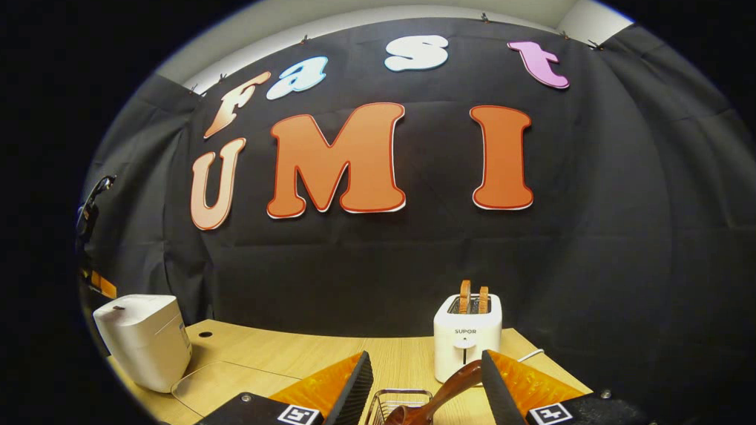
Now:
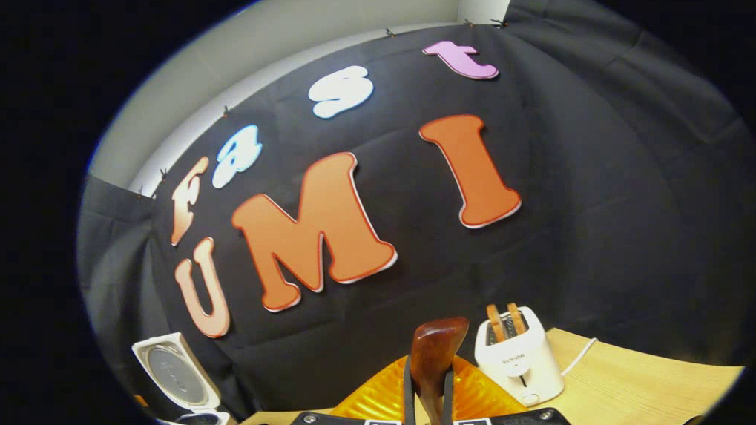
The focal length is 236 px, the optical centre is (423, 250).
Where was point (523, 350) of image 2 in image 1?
[477, 327]
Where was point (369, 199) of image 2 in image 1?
[401, 148]
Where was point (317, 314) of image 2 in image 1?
[312, 232]
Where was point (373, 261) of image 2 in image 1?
[382, 202]
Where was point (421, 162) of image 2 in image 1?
[460, 135]
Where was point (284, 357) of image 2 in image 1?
[261, 266]
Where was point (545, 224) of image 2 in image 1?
[545, 229]
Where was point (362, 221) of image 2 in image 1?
[387, 164]
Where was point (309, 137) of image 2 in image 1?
[371, 81]
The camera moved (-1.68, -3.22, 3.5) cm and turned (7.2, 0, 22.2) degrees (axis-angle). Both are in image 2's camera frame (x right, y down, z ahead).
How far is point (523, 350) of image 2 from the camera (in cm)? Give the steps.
Same point in image 1: (477, 327)
Lens distortion: too large to triangulate
Depth by eye ~ 28.1 cm
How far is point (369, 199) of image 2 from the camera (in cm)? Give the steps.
Same point in image 1: (401, 148)
Lens distortion: too large to triangulate
Depth by eye ~ 45.0 cm
